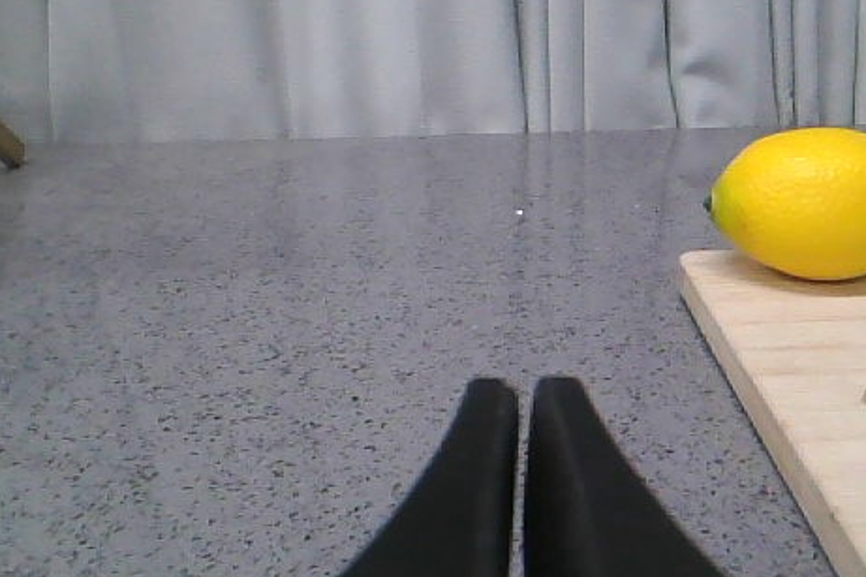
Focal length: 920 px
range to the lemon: 36.7 centimetres
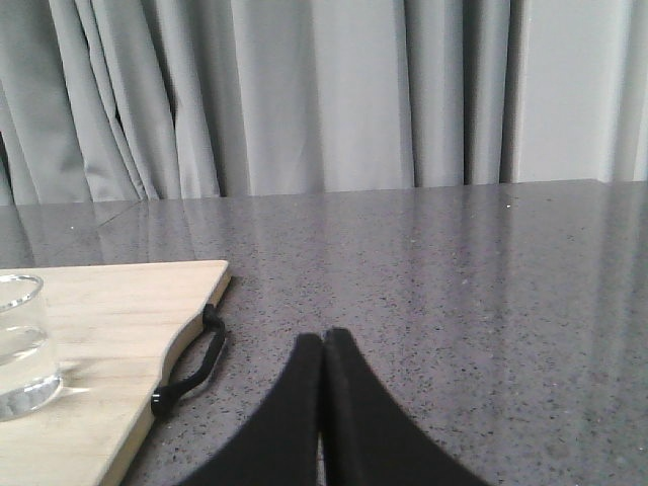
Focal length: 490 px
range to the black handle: 27.0 centimetres
